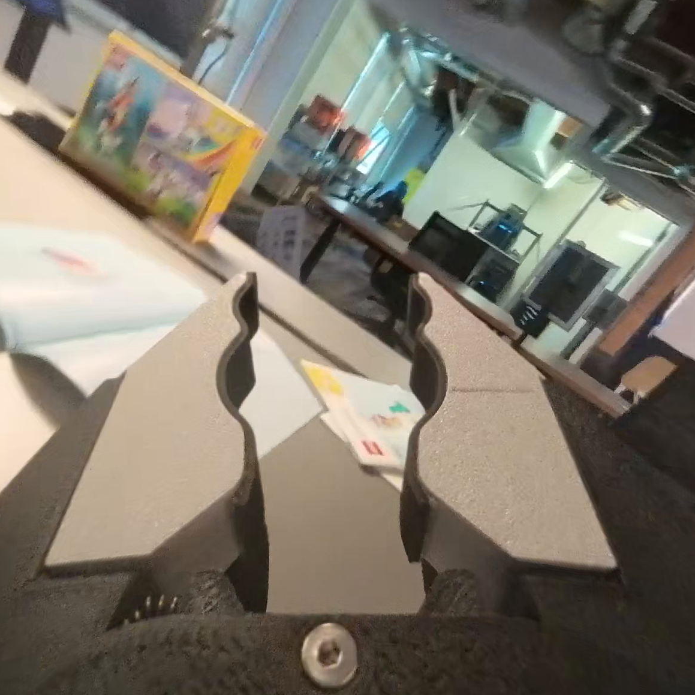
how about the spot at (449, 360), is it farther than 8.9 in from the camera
No.

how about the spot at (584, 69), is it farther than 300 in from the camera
No.

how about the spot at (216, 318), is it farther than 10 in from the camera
No.

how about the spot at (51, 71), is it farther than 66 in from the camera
Yes.

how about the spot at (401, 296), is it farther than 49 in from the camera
Yes.

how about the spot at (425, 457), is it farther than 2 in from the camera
Yes.

